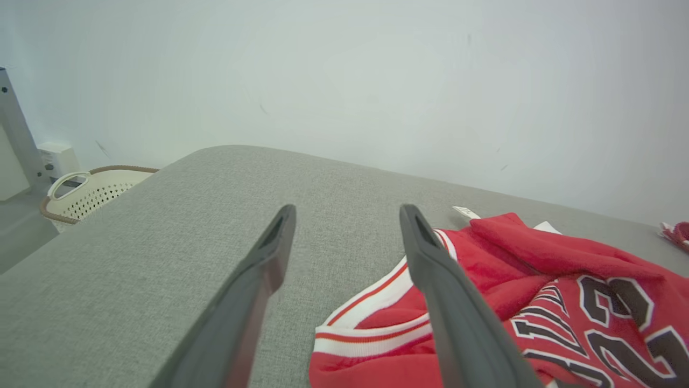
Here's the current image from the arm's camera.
Judge whether the cream perforated basket @ (x=92, y=188) lies more than 40 centimeters away from the camera. Yes or no?
=> Yes
How far is the surface at (x=363, y=148) from me, looking through this camera? Tell me briefly.
=> It's about 58.9 centimeters away.
From where this photo was taken, how far away is the surface at (x=599, y=188)? Tell me briefly.
=> Its depth is about 57.6 centimeters.
What depth does the camera see the surface at (x=603, y=347) at? Tell me briefly.
=> That's 17.1 centimeters.
From the camera, how far is the surface at (x=574, y=177)? Tell me briefly.
=> Looks like 57.2 centimeters.
depth from camera for the surface at (x=108, y=13)
Tell me briefly.
=> I'd estimate 51.1 centimeters.
